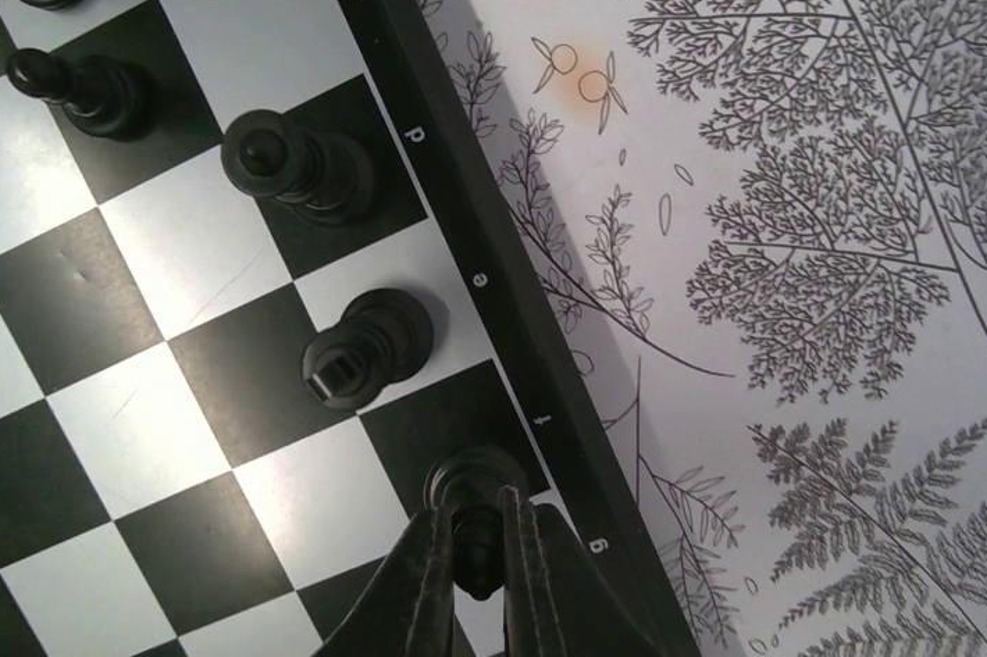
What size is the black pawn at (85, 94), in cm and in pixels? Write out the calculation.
True size: about 2.3 cm
Edge pixels: (15, 87), (146, 101)
Size in the image = sqrt((146 - 15)^2 + (101 - 87)^2) = 132 px
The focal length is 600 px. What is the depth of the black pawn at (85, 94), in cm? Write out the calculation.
Depth = focal length * true size / size in the image = 600 * 2.3 / 132 = 10.5 cm
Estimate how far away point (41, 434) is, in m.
0.132
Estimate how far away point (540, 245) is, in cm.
13.8
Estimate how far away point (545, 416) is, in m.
0.126
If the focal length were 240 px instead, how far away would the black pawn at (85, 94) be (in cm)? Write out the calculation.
Depth = focal length * true size / size in the image = 240 * 2.3 / 132 = 4.2 cm
